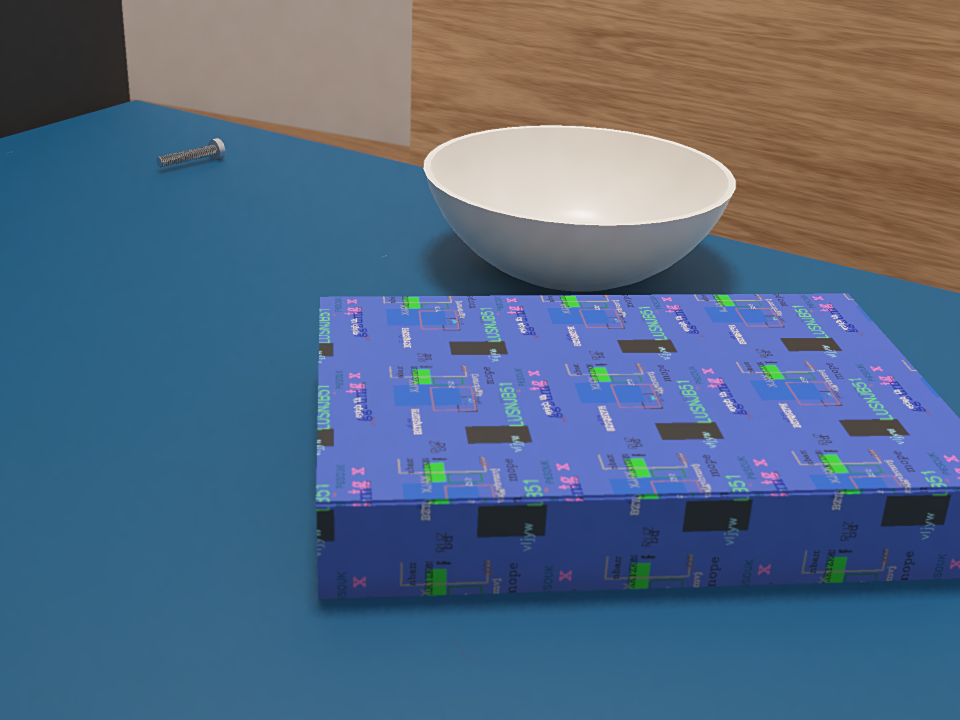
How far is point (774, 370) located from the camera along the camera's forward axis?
1.410 ft

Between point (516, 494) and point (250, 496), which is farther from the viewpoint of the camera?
point (250, 496)

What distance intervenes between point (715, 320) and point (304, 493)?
0.162 meters

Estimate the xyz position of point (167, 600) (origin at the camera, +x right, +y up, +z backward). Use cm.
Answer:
(-8.8, -6.7, -35.8)

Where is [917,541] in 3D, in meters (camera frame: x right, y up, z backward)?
(0.128, -0.053, -0.374)

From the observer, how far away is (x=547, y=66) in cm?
101.9

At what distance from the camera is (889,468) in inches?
14.77

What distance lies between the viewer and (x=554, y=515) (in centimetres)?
35.6

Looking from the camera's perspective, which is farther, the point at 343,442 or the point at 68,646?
the point at 343,442

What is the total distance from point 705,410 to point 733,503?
48 millimetres

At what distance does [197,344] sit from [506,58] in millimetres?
600

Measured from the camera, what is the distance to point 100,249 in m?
0.585

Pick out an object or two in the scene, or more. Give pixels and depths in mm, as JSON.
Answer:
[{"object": "book", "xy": [624, 446], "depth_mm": 381}]

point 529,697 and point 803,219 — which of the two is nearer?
point 529,697

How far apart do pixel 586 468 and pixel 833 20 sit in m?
0.623

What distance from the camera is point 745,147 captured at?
0.957m

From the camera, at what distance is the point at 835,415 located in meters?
0.403

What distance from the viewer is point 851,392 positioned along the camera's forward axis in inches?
16.44
